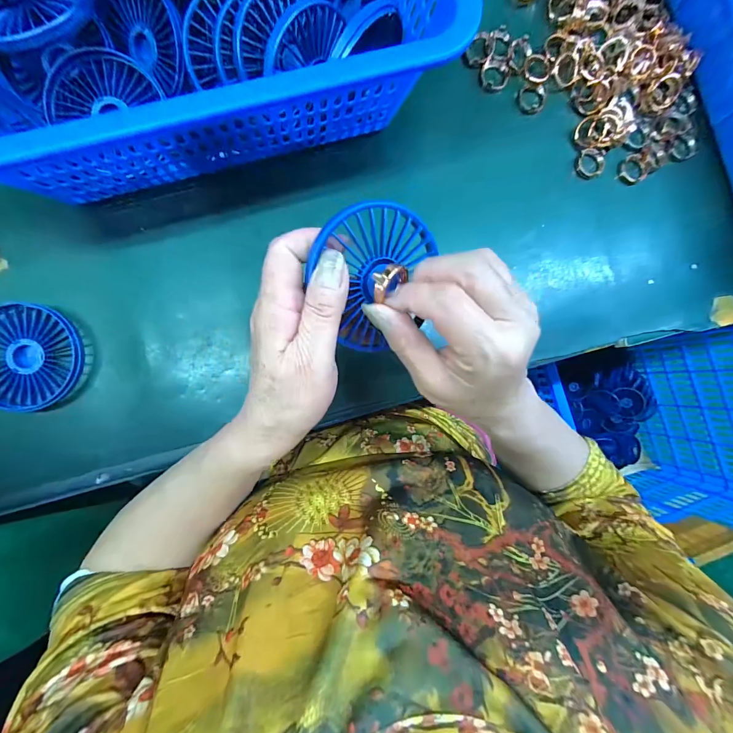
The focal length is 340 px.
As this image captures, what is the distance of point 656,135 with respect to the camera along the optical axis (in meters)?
0.34

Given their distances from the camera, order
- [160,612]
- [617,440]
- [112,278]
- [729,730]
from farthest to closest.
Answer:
[617,440] → [112,278] → [160,612] → [729,730]

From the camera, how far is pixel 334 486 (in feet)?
0.83

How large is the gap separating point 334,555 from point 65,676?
148mm

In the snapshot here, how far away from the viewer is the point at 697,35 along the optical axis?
0.33 meters

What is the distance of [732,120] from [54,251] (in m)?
0.64

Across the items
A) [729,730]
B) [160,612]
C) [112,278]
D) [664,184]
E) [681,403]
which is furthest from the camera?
[681,403]

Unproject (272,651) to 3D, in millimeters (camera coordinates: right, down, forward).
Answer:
(-44, 134, 162)

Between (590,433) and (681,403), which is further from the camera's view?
(590,433)

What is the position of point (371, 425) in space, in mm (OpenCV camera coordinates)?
(6, 64, 369)

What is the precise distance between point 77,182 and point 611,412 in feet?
4.08

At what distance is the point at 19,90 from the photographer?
0.28 metres

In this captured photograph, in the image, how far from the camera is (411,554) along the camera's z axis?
206mm

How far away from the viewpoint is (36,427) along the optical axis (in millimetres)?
298

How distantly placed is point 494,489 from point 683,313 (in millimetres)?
287

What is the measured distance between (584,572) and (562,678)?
57 millimetres

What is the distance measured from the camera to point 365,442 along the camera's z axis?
35.0 cm

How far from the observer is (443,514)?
23.3 cm

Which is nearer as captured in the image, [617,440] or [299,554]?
[299,554]

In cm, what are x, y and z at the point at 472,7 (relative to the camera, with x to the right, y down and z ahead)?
(6.8, -22.9, 21.9)

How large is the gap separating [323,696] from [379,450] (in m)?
0.21

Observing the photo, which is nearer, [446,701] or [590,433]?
[446,701]

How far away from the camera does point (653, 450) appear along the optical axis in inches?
41.63
